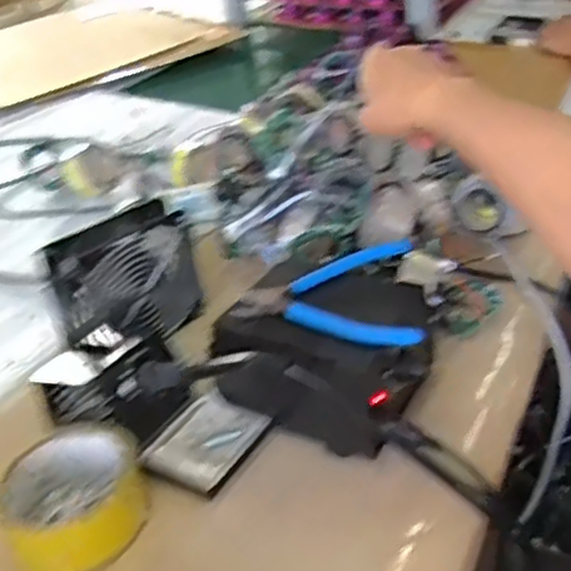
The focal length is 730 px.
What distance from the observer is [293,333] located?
570mm

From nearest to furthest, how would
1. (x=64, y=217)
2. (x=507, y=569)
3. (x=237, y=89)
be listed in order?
(x=507, y=569)
(x=64, y=217)
(x=237, y=89)

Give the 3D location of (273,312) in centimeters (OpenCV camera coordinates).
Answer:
(-0.6, 1.7, 57.4)

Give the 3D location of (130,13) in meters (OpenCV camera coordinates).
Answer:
(-0.345, -0.620, 1.642)

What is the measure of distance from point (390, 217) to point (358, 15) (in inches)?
37.68

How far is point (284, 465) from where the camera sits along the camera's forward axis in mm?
568

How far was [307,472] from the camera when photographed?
0.561 metres

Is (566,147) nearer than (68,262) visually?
Yes

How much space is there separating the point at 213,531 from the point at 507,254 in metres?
0.362

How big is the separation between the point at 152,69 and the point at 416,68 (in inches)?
41.46

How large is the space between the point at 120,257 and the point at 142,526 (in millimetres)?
211

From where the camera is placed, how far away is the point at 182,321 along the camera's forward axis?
69.9 cm

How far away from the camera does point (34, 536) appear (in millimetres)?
514

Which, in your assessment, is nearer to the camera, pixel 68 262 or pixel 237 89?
pixel 68 262

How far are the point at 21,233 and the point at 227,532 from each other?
0.495 meters

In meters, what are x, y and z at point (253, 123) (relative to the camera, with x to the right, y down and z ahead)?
(-0.036, -0.198, 0.876)

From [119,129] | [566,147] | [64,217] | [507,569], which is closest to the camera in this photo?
[566,147]

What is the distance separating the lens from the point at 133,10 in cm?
164.7

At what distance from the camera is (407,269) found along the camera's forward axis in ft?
2.127

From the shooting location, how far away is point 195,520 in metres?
0.553

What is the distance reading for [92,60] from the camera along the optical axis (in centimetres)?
161.4

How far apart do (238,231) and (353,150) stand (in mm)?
167

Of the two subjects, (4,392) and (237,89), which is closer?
(4,392)
